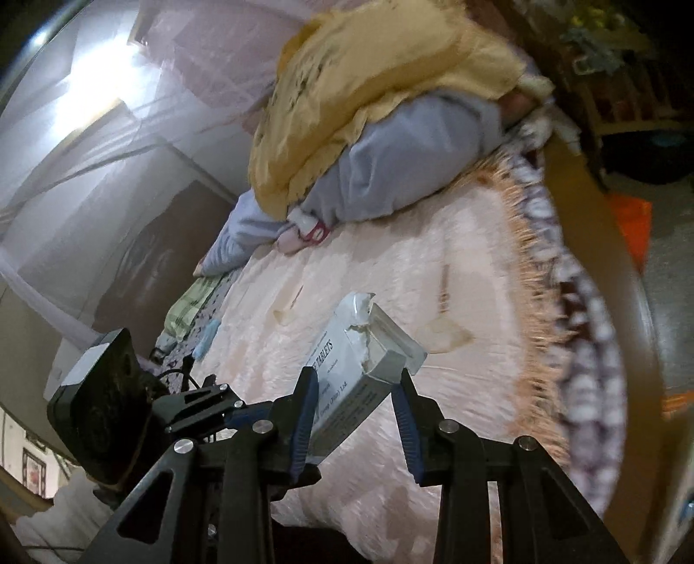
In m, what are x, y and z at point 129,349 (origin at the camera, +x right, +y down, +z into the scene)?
(-0.151, 0.028, 0.137)

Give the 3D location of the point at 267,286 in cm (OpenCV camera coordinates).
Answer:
(-22.7, -6.2, 72.6)

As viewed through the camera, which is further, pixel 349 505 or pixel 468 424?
pixel 349 505

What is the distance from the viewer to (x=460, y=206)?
302 mm

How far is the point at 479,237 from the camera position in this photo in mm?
257

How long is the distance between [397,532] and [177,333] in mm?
1517

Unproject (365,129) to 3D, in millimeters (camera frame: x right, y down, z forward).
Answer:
(24, -250, 316)

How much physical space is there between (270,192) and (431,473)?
2.171ft

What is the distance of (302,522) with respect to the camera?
0.708 ft

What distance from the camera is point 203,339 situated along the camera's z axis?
0.855 meters

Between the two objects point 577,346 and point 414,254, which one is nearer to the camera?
point 577,346

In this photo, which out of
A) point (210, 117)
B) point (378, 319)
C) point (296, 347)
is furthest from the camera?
point (210, 117)

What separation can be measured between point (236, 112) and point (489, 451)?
80.7 centimetres

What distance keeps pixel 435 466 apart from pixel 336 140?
48.5 cm

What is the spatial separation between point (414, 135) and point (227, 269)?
122.9cm

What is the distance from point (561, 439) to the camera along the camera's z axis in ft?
0.353

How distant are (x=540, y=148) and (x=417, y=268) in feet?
0.813

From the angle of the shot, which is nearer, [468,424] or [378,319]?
[378,319]

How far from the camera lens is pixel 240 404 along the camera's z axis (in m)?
0.171

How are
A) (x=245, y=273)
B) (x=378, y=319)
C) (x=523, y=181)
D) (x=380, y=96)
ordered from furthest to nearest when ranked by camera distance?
1. (x=245, y=273)
2. (x=380, y=96)
3. (x=523, y=181)
4. (x=378, y=319)

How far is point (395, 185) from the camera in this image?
334 millimetres

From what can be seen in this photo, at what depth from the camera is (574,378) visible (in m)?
0.120

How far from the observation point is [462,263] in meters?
0.262
